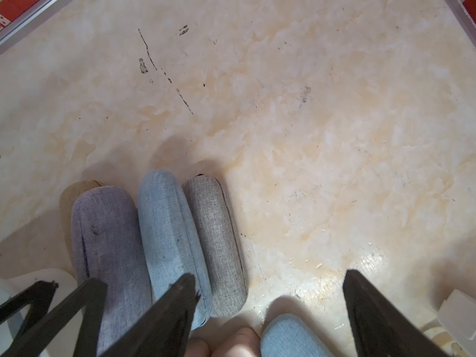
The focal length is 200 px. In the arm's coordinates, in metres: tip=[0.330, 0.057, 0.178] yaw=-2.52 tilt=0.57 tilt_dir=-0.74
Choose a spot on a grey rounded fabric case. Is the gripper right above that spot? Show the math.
Grey rounded fabric case: at (206, 196)
Going straight down, the gripper lands at: (286, 229)
Error right in the picture ~ -0.094 m
Error up in the picture ~ 0.040 m
Picture right, in the arm's axes = (cos(yaw), sin(yaw)) = (cos(-2.52), sin(-2.52)) = (-0.813, -0.582)
Picture up, in the arm's axes = (-sin(yaw), cos(yaw)) = (0.582, -0.813)
Move = error right * picture right + error up * picture up = -0.094 * (-0.813, -0.582) + 0.040 * (0.582, -0.813) = (0.100, 0.022) m
Goal = tip + move = (0.330, 0.057) + (0.100, 0.022) = (0.430, 0.079) m
Length of the move = sqrt(0.100**2 + 0.022**2) = 0.102 m
Lined up (within 0.02 m)? 0.102 >= 0.02, so no
